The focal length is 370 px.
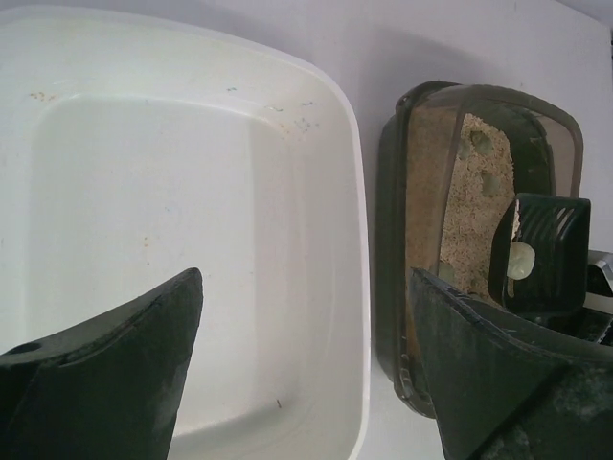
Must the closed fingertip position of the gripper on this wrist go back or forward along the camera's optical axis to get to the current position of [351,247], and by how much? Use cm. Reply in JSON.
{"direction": "forward", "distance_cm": 17.7}

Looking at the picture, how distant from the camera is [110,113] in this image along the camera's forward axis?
304 mm

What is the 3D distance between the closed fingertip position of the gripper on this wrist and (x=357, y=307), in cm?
18.2

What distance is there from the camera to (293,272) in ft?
1.219

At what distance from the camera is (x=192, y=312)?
13.7cm

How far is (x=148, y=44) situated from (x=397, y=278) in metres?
0.284

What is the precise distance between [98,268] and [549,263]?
0.418 metres

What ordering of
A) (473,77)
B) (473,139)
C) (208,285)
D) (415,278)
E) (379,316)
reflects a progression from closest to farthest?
1. (415,278)
2. (208,285)
3. (379,316)
4. (473,139)
5. (473,77)

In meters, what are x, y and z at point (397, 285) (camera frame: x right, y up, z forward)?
(0.085, -0.052, 0.356)

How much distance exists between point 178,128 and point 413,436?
421mm

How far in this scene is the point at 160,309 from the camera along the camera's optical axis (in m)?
0.108

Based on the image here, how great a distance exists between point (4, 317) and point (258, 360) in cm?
20.0

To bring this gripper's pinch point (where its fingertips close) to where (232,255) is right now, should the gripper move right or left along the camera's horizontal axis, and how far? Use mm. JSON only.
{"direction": "left", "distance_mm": 69}

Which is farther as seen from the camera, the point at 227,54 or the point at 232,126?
the point at 232,126

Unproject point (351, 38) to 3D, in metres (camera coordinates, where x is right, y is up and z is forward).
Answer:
(0.049, 0.218, 0.422)

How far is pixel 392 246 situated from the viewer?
0.364 metres

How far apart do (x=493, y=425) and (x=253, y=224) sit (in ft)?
0.967

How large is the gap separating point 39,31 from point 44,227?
0.136 meters

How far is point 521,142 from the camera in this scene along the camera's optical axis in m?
0.497

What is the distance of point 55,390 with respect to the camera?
6.4 centimetres

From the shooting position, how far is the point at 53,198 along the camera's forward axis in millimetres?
283

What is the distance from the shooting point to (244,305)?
0.348 meters

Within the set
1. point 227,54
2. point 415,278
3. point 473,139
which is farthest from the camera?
point 473,139

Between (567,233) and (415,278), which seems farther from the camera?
(567,233)

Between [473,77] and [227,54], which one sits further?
[473,77]

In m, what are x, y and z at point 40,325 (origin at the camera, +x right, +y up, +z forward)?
(-0.201, -0.071, 0.275)

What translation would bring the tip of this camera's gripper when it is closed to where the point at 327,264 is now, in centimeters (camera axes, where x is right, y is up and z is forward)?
(1.9, -1.4, 21.2)
